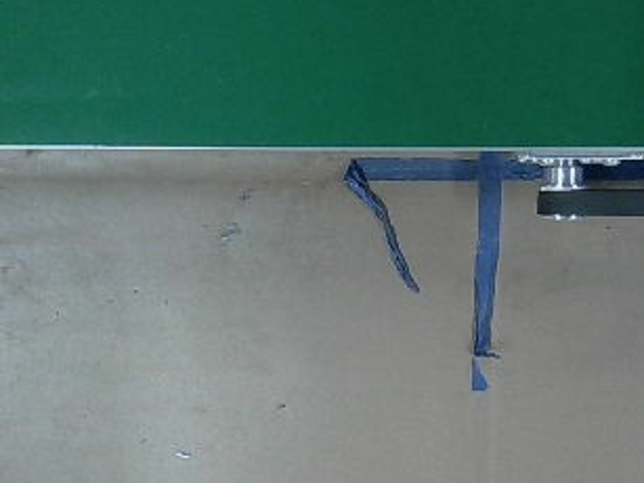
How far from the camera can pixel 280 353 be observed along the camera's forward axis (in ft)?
1.48

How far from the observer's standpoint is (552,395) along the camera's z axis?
1.466 ft

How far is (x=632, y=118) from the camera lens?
14.47 inches

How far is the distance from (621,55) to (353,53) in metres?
0.10

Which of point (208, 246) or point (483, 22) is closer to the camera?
point (483, 22)

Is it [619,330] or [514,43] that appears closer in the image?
[514,43]

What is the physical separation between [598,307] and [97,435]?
24.1 centimetres

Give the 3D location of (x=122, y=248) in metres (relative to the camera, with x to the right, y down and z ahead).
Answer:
(-0.091, 0.004, 0.450)

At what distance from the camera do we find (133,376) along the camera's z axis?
455mm

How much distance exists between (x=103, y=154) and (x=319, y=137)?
4.85 inches

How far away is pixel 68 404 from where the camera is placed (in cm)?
45.7

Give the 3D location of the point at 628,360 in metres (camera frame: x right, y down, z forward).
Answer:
(0.141, 0.055, 0.444)

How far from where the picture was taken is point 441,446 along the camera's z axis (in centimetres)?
45.1

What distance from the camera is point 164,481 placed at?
458mm

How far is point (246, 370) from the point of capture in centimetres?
45.2

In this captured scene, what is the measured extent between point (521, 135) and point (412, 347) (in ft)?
0.40

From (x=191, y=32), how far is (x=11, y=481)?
9.20 inches

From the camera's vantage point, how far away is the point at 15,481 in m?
0.46

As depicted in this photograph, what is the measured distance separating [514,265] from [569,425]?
79 millimetres

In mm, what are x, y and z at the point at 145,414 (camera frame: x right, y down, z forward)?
(-83, 81, 456)

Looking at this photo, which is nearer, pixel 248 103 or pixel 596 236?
pixel 248 103
